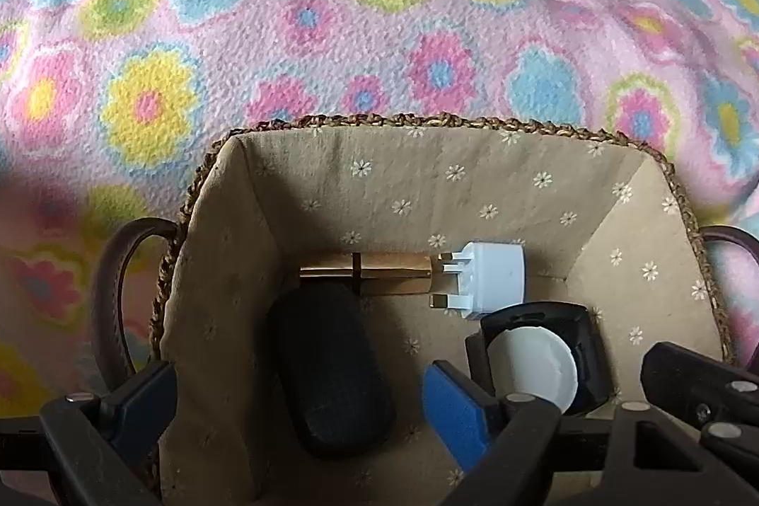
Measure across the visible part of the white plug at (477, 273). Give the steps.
True size ≈ 3.9 cm
Edge pixels: (477, 242), (477, 318)
Apparent size = 318 - 242 = 76 px
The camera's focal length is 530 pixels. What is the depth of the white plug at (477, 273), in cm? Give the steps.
Distance = focal length × true size / apparent size = 530 × 3.9 / 76 = 27.2 cm
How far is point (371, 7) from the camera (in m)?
0.261
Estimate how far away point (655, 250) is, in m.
0.218
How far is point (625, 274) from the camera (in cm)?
23.7
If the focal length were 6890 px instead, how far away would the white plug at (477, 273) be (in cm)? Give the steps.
Distance = focal length × true size / apparent size = 6890 × 3.9 / 76 = 353.6 cm
